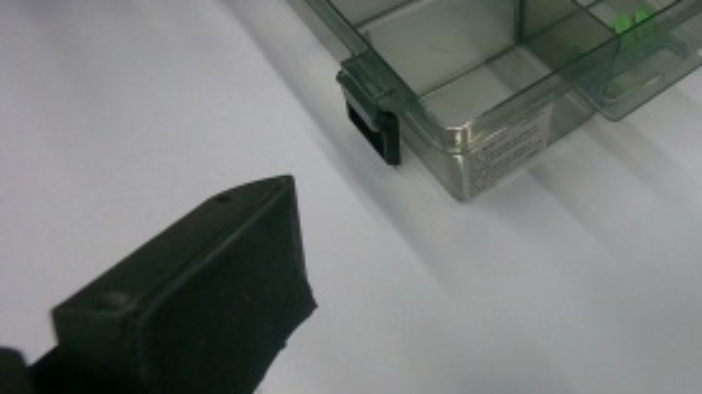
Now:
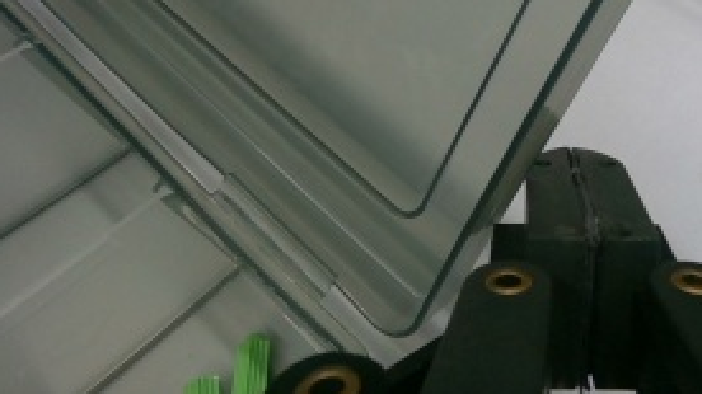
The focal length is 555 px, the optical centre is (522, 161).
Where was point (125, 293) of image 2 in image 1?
out of view
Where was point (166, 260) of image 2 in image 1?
out of view
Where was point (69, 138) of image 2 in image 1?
out of view
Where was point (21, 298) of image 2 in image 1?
out of view
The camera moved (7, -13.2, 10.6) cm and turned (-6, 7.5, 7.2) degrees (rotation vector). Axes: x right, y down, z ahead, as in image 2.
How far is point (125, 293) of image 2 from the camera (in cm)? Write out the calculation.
In image 1: out of view, so can't triangulate
Depth by eye ≈ 10.7 cm
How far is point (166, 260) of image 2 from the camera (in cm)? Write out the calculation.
In image 1: out of view, so can't triangulate
Depth by eye ≈ 11.1 cm
